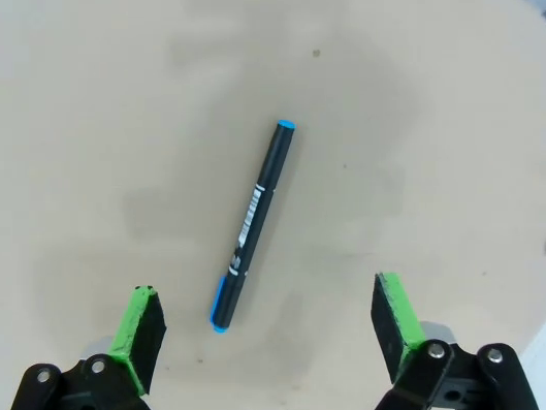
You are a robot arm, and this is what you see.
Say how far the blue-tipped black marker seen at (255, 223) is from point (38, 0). 17 cm.
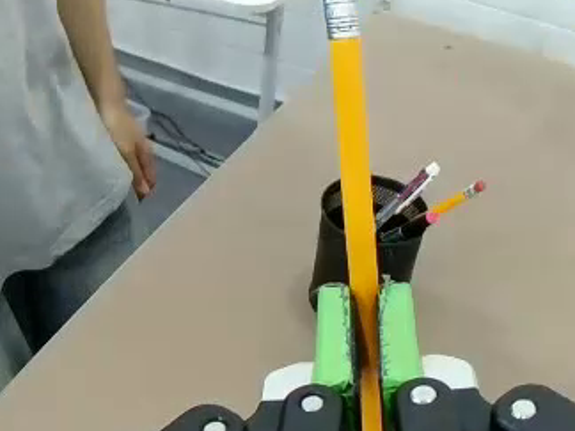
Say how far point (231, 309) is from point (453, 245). 22 cm.
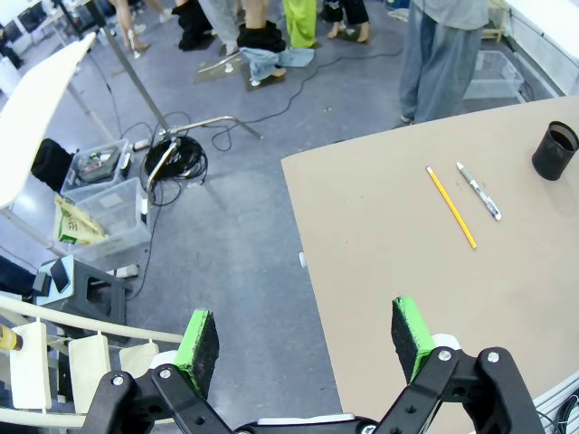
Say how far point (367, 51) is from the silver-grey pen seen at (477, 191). 207 cm.
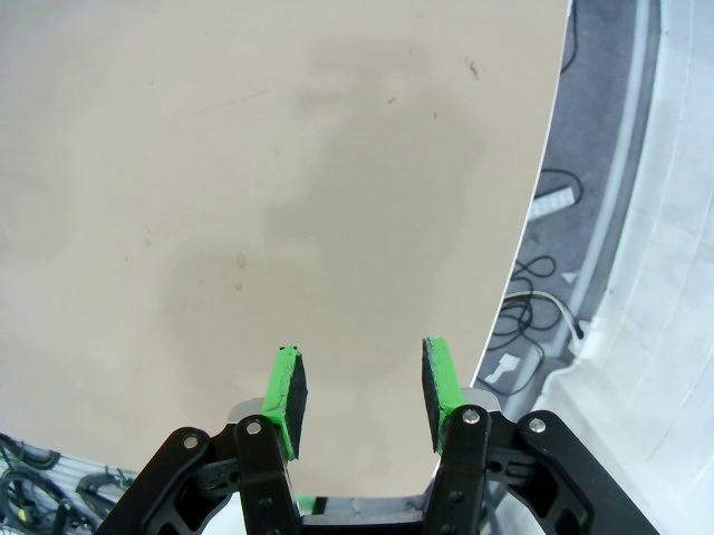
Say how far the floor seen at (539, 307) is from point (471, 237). 122 cm.
